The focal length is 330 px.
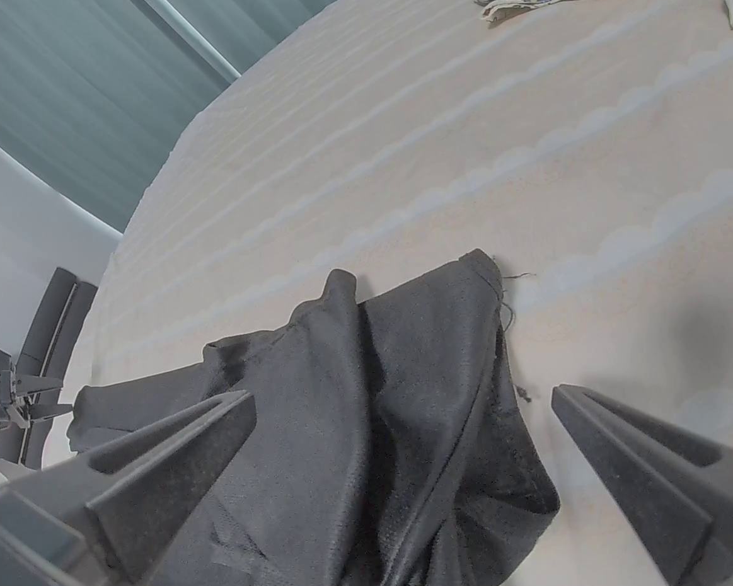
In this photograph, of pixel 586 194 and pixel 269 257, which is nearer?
pixel 586 194

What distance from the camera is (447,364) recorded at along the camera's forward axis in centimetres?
13.2

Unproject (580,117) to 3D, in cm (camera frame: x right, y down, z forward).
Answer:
(12.8, -10.0, 15.1)

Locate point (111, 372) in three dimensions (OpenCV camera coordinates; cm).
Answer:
(-39.4, 13.6, 44.1)

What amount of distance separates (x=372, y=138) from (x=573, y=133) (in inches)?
6.89

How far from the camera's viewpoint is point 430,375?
135 mm

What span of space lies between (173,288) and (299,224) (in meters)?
0.238

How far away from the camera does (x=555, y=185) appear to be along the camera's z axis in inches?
5.85

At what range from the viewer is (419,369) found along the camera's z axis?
139 millimetres

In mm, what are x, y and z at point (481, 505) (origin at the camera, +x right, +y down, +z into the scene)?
(41, 82, 111)

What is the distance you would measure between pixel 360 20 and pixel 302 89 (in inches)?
8.73

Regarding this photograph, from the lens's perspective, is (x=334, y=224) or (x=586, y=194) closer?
(x=586, y=194)

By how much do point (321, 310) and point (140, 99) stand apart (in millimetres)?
1926

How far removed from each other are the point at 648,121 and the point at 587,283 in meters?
0.104

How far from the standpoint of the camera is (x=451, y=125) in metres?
0.215

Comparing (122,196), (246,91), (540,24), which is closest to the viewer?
(540,24)

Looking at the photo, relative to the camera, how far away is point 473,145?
19.5 cm

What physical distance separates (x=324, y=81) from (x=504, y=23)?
11.20 inches

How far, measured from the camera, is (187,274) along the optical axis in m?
0.396

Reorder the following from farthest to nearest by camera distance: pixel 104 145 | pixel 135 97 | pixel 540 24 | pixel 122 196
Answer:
pixel 122 196, pixel 104 145, pixel 135 97, pixel 540 24

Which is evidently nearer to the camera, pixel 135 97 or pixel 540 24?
pixel 540 24

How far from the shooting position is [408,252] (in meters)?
0.193

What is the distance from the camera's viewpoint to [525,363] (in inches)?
5.12
